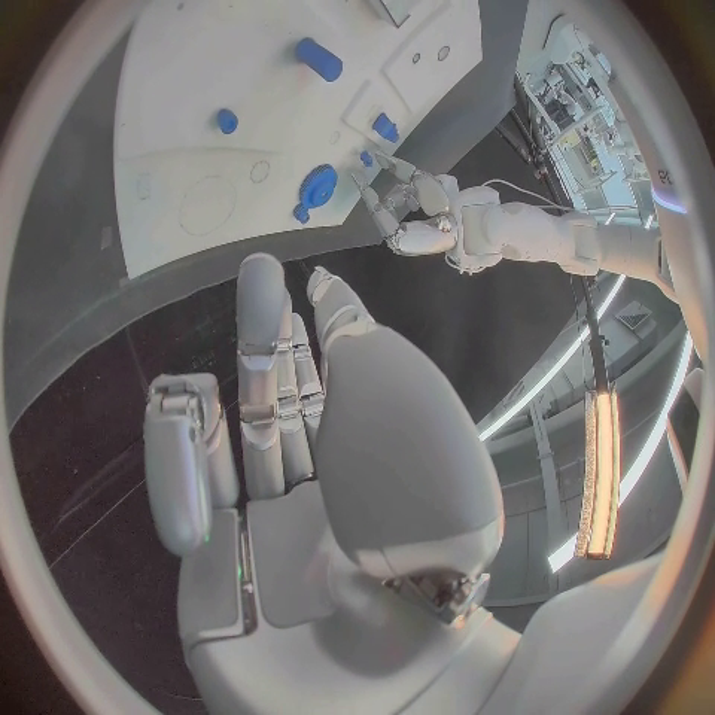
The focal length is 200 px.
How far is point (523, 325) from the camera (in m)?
0.778
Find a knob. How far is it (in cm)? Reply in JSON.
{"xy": [315, 185], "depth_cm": 23.4}
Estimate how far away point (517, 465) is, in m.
1.858
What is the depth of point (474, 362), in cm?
91.8
